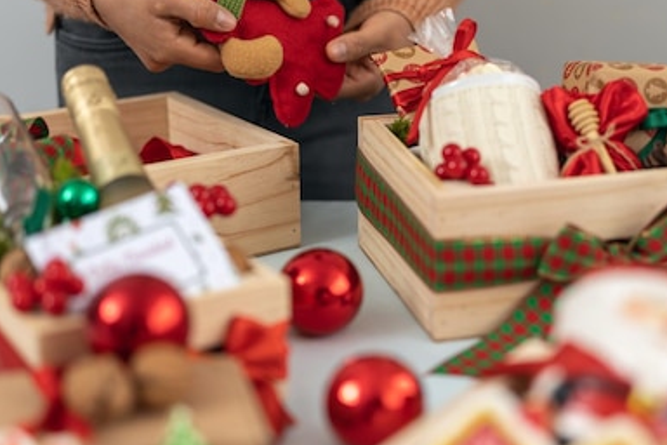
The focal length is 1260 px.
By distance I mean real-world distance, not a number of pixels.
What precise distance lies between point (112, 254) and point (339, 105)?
754 mm

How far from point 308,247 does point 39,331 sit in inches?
21.3

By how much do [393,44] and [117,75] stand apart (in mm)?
392

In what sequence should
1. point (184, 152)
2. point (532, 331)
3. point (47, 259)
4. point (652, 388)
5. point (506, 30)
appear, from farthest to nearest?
point (506, 30) > point (184, 152) > point (532, 331) > point (47, 259) > point (652, 388)

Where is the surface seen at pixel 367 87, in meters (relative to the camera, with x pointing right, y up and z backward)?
(0.04, 0.17, -1.59)

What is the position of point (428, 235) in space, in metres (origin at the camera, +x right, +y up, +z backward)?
(0.09, -0.01, -1.13)

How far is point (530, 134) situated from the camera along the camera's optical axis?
1.19 m

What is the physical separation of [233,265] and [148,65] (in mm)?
599

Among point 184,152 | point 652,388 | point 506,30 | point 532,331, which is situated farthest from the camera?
point 506,30

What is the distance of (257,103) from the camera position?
1646mm

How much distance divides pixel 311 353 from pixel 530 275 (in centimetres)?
21

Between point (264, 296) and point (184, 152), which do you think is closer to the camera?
point (264, 296)

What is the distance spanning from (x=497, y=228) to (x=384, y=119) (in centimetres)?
26

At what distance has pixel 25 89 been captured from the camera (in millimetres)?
2374

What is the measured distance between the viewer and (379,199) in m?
1.28

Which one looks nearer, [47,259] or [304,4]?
[47,259]

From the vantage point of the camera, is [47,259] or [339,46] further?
[339,46]

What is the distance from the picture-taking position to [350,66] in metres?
1.57

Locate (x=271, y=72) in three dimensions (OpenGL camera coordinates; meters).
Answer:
(-0.07, 0.17, -1.45)

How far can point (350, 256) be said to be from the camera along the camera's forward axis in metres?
1.34

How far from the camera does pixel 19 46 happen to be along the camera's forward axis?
234 cm

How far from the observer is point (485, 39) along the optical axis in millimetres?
2296

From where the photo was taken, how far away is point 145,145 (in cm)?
145
